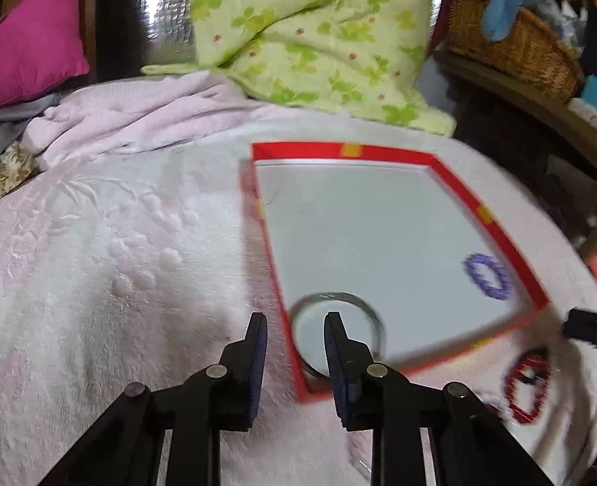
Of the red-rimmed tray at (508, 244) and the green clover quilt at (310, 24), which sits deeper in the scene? The green clover quilt
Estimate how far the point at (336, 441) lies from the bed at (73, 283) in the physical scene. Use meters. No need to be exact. About 0.22 m
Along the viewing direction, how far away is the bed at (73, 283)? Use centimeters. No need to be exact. About 16 cm
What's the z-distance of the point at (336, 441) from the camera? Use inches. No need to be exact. About 5 in
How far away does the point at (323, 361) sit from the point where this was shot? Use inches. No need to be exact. About 6 in
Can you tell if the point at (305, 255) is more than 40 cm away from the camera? Nope
